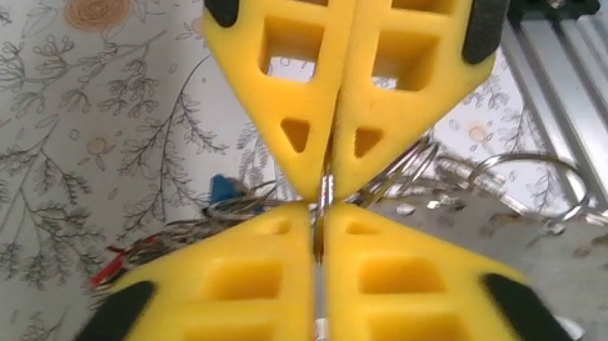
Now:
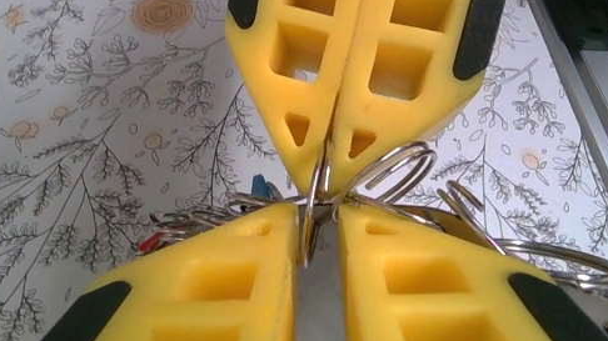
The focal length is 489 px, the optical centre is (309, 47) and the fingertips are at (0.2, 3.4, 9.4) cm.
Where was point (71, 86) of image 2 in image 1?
[3, 95]
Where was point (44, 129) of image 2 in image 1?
out of view
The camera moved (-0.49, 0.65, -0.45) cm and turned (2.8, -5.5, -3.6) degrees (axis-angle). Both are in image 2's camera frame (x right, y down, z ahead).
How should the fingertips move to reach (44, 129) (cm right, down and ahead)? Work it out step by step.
Same point in image 1: out of view, so can't triangulate
Depth by eye ~ 25.5 cm
Right of the camera ~ -14.0 cm
Down from the camera ~ 4.3 cm
From the fingertips = (right, down, depth) - fingertips = (-14.0, 4.3, 25.5) - (0.2, 3.4, 9.4) = (-14.2, 0.9, 16.1) cm
Between the fingers? no
